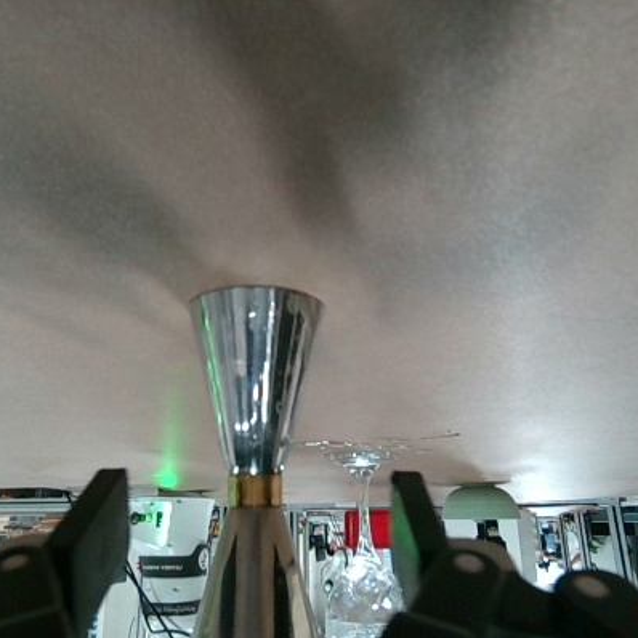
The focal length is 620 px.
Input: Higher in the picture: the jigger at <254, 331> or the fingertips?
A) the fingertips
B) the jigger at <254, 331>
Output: B
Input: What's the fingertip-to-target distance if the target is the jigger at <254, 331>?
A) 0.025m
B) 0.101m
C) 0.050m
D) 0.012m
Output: C
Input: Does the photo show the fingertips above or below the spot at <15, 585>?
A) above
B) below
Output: A
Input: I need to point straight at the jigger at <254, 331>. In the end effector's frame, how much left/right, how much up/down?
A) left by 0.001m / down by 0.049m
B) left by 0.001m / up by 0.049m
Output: B
